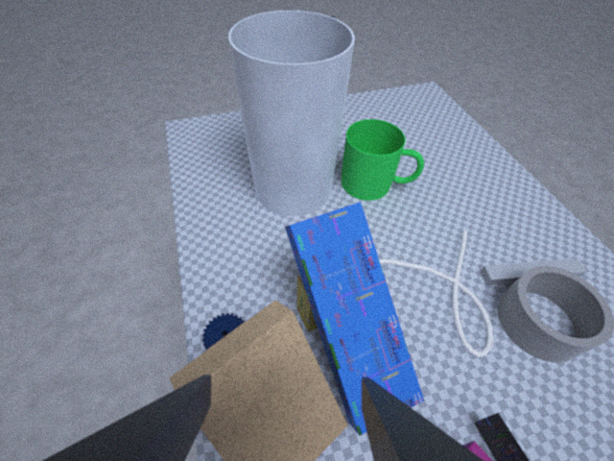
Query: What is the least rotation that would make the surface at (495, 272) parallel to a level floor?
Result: 0°
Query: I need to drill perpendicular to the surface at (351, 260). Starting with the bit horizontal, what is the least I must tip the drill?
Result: 53°
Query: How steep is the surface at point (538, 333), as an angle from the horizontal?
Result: 89°
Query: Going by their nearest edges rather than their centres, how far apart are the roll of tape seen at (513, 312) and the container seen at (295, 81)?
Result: 254 mm
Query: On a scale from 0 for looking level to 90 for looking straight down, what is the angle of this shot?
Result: 52°
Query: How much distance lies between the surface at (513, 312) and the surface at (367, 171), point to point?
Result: 239 mm
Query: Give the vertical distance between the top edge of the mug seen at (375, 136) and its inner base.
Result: 82 mm
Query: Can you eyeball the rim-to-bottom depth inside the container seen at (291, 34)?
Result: 216 mm
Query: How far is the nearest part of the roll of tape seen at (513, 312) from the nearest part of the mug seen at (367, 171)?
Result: 183 mm
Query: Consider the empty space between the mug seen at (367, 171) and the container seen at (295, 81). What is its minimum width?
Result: 12 mm
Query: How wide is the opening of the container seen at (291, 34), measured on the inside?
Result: 124 mm
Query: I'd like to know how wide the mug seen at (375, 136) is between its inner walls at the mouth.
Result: 79 mm
